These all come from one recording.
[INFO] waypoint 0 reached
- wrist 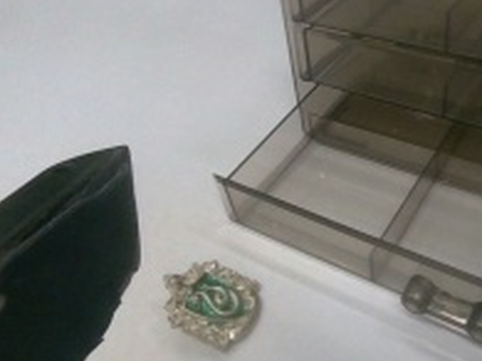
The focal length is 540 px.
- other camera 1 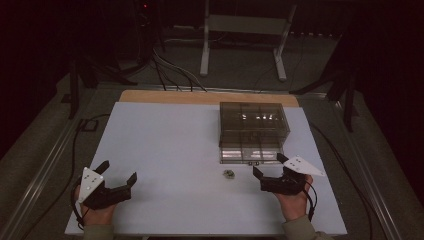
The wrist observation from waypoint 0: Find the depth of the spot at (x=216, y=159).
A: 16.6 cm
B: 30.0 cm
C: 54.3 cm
B

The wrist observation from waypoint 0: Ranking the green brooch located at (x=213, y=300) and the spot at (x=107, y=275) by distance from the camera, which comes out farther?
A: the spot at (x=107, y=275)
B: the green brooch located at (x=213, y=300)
B

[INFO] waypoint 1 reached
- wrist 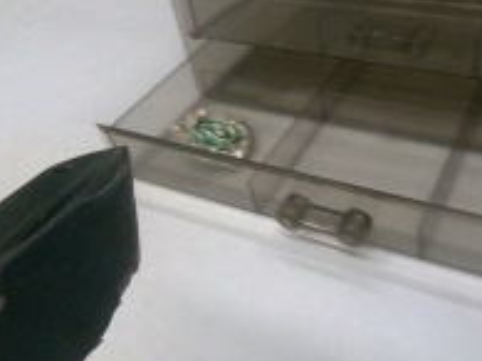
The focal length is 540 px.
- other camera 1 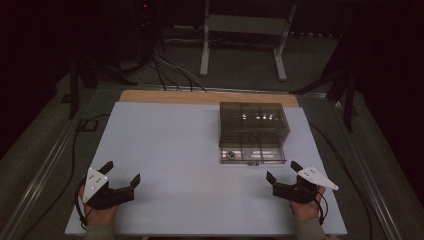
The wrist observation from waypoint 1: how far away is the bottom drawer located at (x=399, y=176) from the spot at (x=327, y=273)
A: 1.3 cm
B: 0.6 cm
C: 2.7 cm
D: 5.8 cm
D

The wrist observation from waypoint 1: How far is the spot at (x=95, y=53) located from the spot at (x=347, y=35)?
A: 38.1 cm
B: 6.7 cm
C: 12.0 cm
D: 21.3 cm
D

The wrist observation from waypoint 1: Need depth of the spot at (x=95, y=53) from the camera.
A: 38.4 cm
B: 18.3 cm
A

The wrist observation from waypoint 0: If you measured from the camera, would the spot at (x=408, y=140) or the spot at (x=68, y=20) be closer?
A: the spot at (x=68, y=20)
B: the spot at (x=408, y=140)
B

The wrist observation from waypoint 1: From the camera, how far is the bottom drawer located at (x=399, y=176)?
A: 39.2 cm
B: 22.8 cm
B

